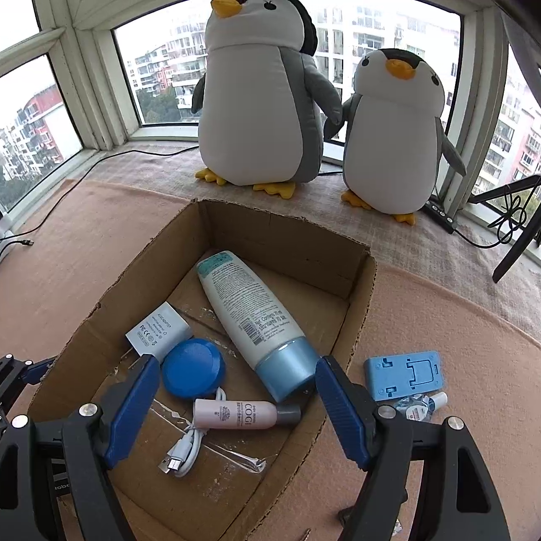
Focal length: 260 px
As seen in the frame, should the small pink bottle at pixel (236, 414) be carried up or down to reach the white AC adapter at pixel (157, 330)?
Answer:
Up
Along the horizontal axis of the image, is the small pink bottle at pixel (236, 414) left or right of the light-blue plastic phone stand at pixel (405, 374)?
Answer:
Left
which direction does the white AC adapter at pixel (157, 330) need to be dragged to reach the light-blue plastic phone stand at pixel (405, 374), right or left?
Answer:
Right
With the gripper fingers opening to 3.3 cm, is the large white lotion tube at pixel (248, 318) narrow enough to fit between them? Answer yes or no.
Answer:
No
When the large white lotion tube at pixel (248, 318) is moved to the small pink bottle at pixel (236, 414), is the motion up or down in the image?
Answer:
Down
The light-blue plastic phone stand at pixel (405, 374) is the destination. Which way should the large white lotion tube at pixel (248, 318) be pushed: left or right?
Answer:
Right
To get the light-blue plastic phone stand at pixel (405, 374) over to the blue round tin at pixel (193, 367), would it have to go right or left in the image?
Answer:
Left
